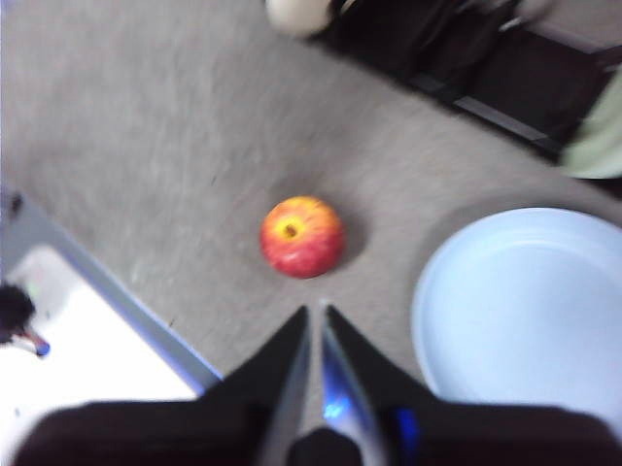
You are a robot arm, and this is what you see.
To drag the blue plate at x=525, y=311 toward the middle of the image, which side of it do you hold, left or right?
(A) right (B) left
(B)
Was the camera aimed too far left to have the blue plate at x=525, y=311 centred?
(A) yes (B) no
(A)
